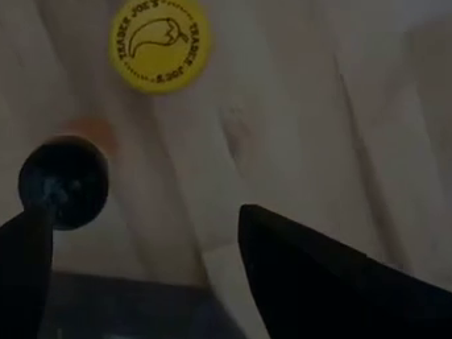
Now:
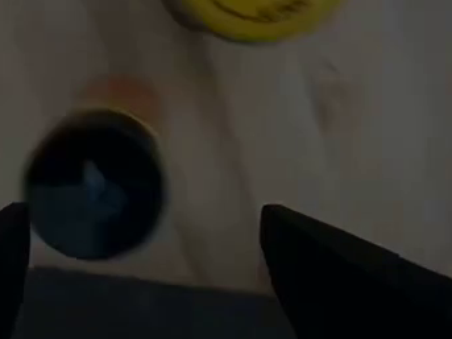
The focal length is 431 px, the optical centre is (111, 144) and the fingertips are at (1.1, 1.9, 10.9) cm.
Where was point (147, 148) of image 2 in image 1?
[98, 159]
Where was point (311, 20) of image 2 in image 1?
[185, 81]
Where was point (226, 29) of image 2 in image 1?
[140, 86]
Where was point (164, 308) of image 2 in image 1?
[121, 297]
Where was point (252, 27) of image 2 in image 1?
[154, 85]
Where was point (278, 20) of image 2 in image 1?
[167, 81]
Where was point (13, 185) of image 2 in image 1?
[12, 195]
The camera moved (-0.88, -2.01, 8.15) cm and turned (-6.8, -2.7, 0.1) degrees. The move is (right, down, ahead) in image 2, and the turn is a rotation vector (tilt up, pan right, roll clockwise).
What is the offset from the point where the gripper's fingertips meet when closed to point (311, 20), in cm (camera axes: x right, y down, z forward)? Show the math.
In image 1: (185, 81)
Lens distortion: small
With the camera's turn undone = (185, 81) rotated by (6.8, 2.7, -0.1) degrees = (208, 27)
Disparity in x = 208 - 311 = -103 px
Pixels from centre = 208 - 111 = 97 px
Depth = (focal length * move right - pixels from centre * move ahead) / disparity = (431 * (-0.88) - 97 * 8.15) / (-103) = (-379.28 - 790.55) / (-103) = -1169.83 / (-103) = 11.4 cm
Right of the camera = (x - centre x) * depth / focal length = (311 - 111) * 11.4 / 431 = 5.3 cm
Down from the camera = (y - centre y) * depth / focal length = (20 - 144) * 11.4 / 431 = -3.3 cm
From the fingertips = (right, down, depth) - fingertips = (5.3, -3.3, 11.4) - (1.1, 1.9, 10.9) = (4.2, -5.2, 0.5) cm
Between the fingers? no
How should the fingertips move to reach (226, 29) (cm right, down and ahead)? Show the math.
In image 1: (140, 86)
Lens distortion: small
With the camera's turn undone = (140, 86) rotated by (6.8, 2.7, -0.1) degrees = (161, 32)
Disparity in x = 161 - 226 = -65 px
Pixels from centre = 161 - 111 = 50 px
Depth = (focal length * move right - pixels from centre * move ahead) / disparity = (431 * (-0.88) - 50 * 8.15) / (-65) = (-379.28 - 407.5) / (-65) = -786.78 / (-65) = 12.1 cm
Right of the camera = (x - centre x) * depth / focal length = (226 - 111) * 12.1 / 431 = 3.2 cm
Down from the camera = (y - centre y) * depth / focal length = (29 - 144) * 12.1 / 431 = -3.2 cm
From the fingertips = (right, down, depth) - fingertips = (3.2, -3.2, 12.1) - (1.1, 1.9, 10.9) = (2.1, -5.1, 1.2) cm
Between the fingers? no
